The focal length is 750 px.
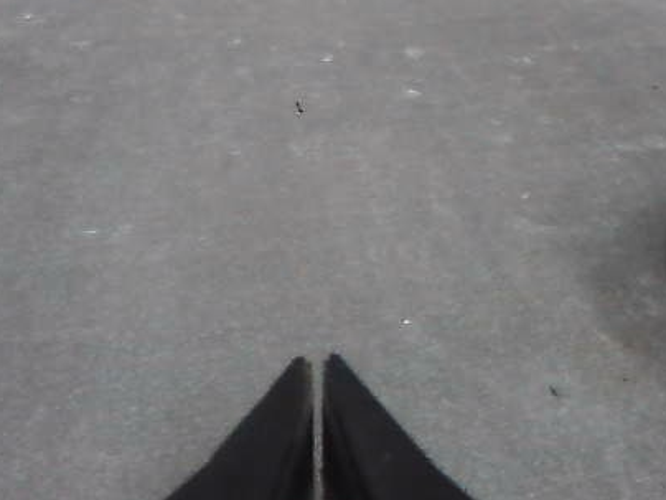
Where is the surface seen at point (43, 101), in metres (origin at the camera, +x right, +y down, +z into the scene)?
(-0.186, -0.095, 0.473)

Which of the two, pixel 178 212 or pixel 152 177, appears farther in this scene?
pixel 152 177

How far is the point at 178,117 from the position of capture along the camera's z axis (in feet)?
1.50

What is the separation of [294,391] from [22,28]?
0.56 m

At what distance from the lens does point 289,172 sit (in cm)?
40.4

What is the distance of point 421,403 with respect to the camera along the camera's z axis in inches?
10.87

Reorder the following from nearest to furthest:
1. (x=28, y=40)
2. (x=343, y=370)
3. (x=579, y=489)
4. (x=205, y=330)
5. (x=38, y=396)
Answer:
(x=343, y=370), (x=579, y=489), (x=38, y=396), (x=205, y=330), (x=28, y=40)

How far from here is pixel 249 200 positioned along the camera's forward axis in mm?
383

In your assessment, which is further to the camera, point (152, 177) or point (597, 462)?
point (152, 177)

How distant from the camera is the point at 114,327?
1.008ft

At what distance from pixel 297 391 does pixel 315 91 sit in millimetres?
399

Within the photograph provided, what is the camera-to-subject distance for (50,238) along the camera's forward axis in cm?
35.5

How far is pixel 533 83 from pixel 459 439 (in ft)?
1.01

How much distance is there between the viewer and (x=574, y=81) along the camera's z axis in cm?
50.1

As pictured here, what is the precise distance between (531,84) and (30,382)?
362mm

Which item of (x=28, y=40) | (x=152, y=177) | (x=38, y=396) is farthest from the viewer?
(x=28, y=40)

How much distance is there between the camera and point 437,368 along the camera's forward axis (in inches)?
11.41

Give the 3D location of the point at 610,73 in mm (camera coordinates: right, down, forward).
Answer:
(190, -121, 511)

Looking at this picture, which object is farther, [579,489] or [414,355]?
[414,355]

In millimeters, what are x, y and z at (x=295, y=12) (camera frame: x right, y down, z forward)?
(-31, -198, 611)

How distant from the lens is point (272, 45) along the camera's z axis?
1.816 feet

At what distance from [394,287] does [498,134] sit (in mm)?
157

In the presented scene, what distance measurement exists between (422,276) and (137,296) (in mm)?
125
